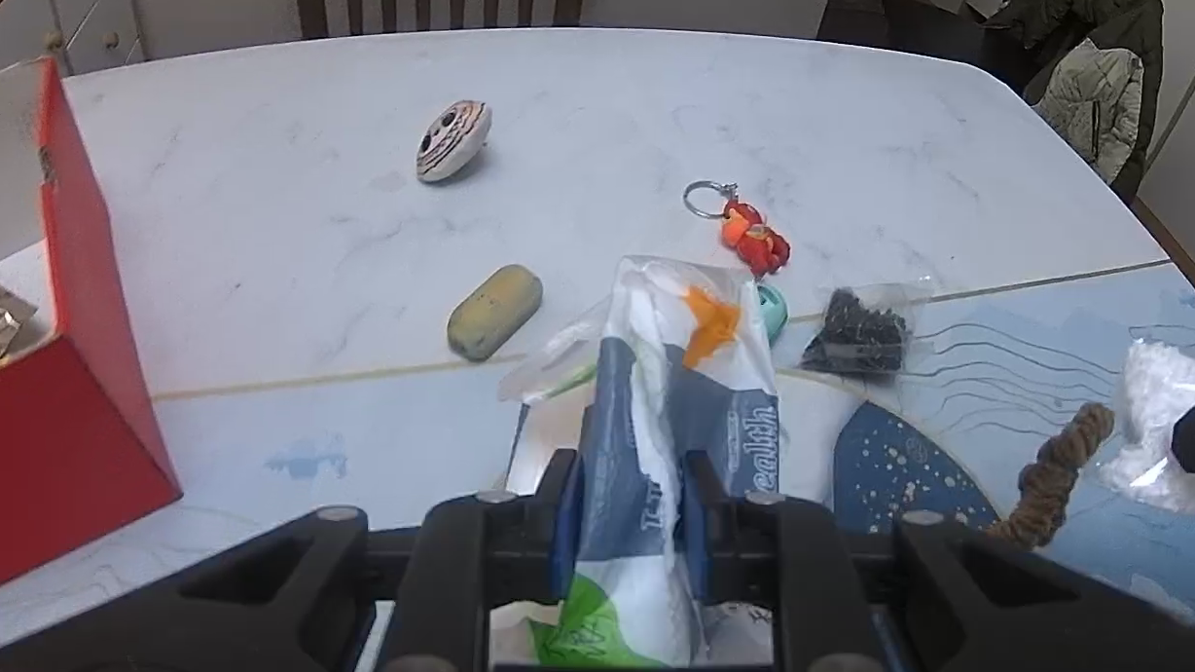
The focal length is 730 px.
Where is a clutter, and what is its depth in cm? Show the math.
Position in the image: (496, 311)
Endpoints: (453, 350), (533, 273)
Apparent span = √((533 − 453)² + (350 − 273)²) = 111 px
True span ≈ 5.3 cm
Distance = focal length × true span ÷ apparent span = 730 × 5.3 ÷ 111 = 34.9 cm
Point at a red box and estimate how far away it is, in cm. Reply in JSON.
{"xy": [37, 460], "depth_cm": 18.3}
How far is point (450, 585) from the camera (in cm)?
7.7
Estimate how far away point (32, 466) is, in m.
0.18
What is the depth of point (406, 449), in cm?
28.8
